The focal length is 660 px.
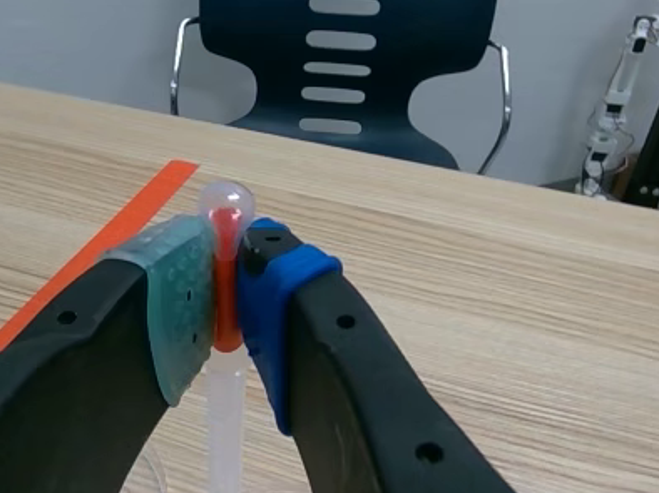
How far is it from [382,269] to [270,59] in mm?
760

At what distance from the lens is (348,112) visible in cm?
112.1

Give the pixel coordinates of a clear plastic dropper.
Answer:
[224,248]

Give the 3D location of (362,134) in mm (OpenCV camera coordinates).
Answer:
(54, -191, 1119)

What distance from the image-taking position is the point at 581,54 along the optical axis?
1495 millimetres

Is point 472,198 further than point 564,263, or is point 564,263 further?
point 472,198

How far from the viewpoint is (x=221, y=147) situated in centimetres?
44.9

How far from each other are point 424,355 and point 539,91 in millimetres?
1347

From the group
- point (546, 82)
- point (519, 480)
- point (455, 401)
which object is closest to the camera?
point (519, 480)

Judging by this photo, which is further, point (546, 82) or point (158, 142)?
point (546, 82)

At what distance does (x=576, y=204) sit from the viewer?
1.428 ft

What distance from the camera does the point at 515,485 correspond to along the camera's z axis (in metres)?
0.257

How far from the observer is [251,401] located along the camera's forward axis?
0.875ft

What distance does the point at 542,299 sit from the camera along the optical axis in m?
0.353

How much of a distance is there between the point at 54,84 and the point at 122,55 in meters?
0.124

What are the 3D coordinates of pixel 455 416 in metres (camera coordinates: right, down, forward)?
(0.053, 0.072, 0.282)

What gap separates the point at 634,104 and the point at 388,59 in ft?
2.732

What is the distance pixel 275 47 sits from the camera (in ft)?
3.357
